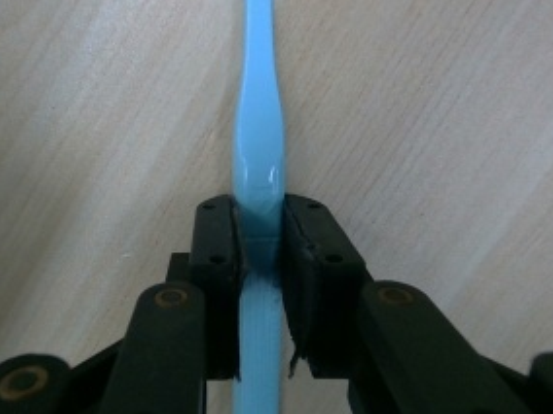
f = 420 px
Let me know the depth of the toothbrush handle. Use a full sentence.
The camera is separated from the toothbrush handle by 0.084 m.
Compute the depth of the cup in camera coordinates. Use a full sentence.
I don't see any cup in this image.
